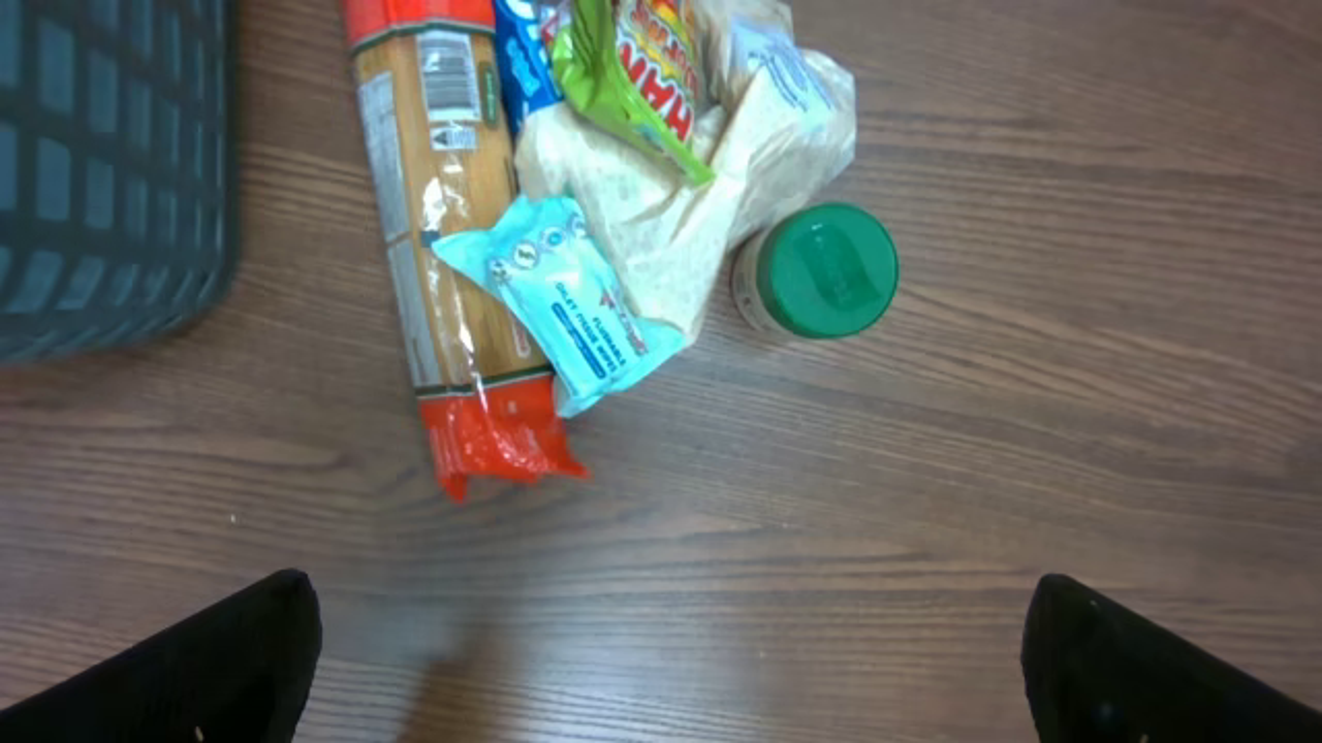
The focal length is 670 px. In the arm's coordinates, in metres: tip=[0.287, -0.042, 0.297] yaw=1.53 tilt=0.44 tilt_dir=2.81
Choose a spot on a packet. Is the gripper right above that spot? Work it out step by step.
Packet: pixel (626, 52)
Spot straight below the gripper: (589, 409)
Error right in the picture ≈ 0.012 m
Error up in the picture ≈ 0.171 m
Picture right, in the arm's axes = (cos(yaw), sin(yaw)) = (cos(1.53), sin(1.53)) = (0.041, 0.999)
Picture up, in the arm's axes = (-sin(yaw), cos(yaw)) = (-0.999, 0.041)
Move = error right × picture right + error up × picture up = 0.012 × (0.041, 0.999) + 0.171 × (-0.999, 0.041) = (-0.170, 0.019) m
New position = tip + move = (0.287, -0.042) + (-0.170, 0.019) = (0.117, -0.023) m
Length of the move = √((-0.170)² + 0.019²) = 0.171 m
Lined up (within 0.02 m)? 0.171 ≥ 0.02, so no
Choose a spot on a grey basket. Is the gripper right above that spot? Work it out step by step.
Grey basket: pixel (116, 65)
Spot straight below the gripper: (589, 409)
Error right in the picture ≈ -0.174 m
Error up in the picture ≈ 0.136 m
Picture right, in the arm's axes = (cos(yaw), sin(yaw)) = (cos(1.53), sin(1.53)) = (0.041, 0.999)
Picture up, in the arm's axes = (-sin(yaw), cos(yaw)) = (-0.999, 0.041)
Move = error right × picture right + error up × picture up = -0.174 × (0.041, 0.999) + 0.136 × (-0.999, 0.041) = (-0.143, -0.168) m
New position = tip + move = (0.287, -0.042) + (-0.143, -0.168) = (0.144, -0.210) m
Length of the move = √((-0.143)² + (-0.168)²) = 0.221 m
Lined up (within 0.02 m)? 0.221 ≥ 0.02, so no
